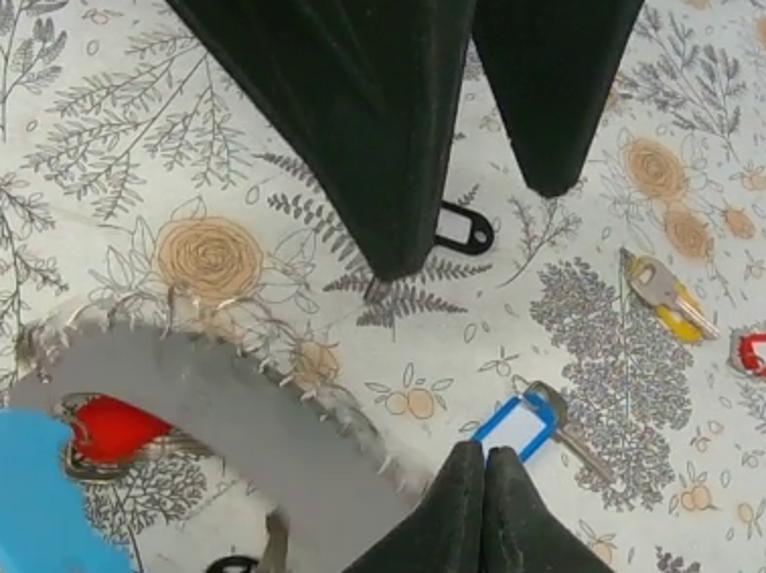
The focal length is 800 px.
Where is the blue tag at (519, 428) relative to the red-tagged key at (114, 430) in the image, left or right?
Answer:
right
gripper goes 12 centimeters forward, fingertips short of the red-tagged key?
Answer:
nope
